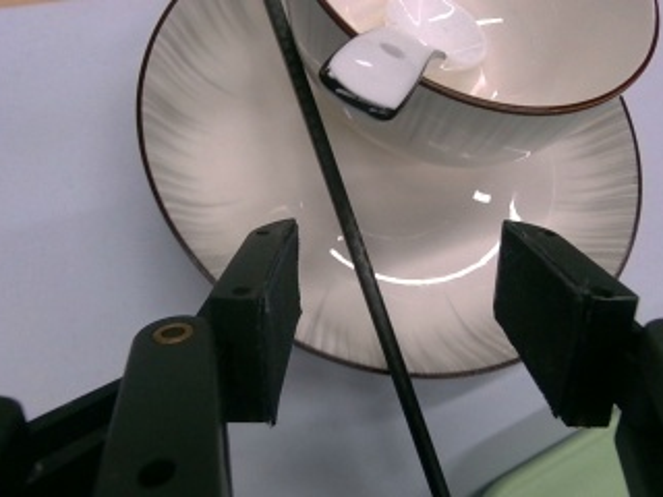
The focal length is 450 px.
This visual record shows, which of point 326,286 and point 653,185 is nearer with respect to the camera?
point 326,286

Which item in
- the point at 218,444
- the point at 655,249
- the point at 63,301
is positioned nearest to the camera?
the point at 218,444

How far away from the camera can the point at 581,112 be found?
11.5 centimetres

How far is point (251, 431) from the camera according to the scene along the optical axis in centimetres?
14.7

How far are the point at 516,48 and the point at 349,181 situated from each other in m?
0.082

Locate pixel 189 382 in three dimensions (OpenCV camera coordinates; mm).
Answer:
(-19, 18, 62)

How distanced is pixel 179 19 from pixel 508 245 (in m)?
0.137

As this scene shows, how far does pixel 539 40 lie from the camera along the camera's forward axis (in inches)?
6.41

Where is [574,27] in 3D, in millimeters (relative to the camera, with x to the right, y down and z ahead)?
(86, -78, 154)

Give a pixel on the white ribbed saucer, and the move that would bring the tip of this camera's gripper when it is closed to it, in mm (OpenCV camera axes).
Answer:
[228,156], offset (-53, -36, 57)

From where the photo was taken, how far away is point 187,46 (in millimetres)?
163

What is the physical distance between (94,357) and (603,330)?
5.71 inches

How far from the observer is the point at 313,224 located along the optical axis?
16.6 cm

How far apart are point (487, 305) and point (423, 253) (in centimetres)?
3.0

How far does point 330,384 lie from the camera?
0.155 m

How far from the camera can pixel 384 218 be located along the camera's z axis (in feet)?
0.561

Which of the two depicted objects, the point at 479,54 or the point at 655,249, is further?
the point at 655,249

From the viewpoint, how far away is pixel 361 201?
0.171m
